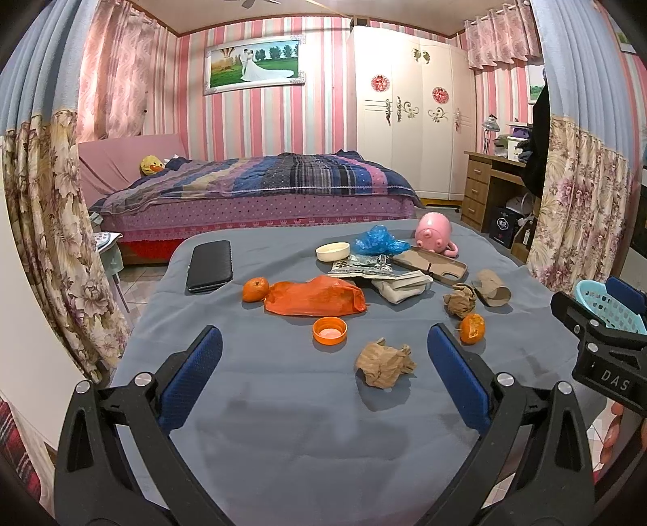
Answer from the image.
Query: Is point (445, 157) located more distant from the camera compared to point (168, 170)? Format: JSON
Result: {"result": true}
Query: dist point (226, 297) to point (168, 170) (centimeters)? Format: JSON
Result: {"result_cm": 245}
Query: In terms of depth, which comes first from the camera: point (307, 378) or point (226, 297)? Format: JSON
Result: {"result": "point (307, 378)"}
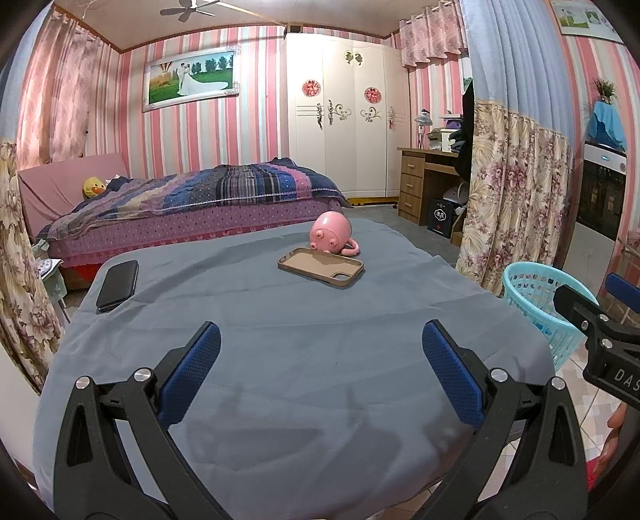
Query: Is point (236, 396) located more distant from the camera compared to point (307, 141)? Format: JSON
Result: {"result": false}
Query: dist point (338, 145) to point (314, 157) (centimeters)? Format: JSON
Result: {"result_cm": 32}
Query: In terms of depth, which comes first from the camera: point (314, 157) or point (448, 322)? Format: JSON
Result: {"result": "point (448, 322)"}
